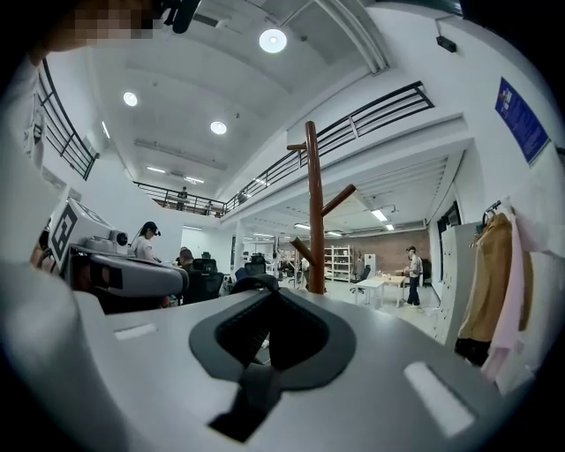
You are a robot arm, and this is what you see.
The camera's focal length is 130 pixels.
Question: Point to a coat rack. (Use "None" if it's out of view.)
Answer: (313, 211)

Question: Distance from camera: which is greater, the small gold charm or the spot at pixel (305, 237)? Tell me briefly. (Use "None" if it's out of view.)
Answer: None

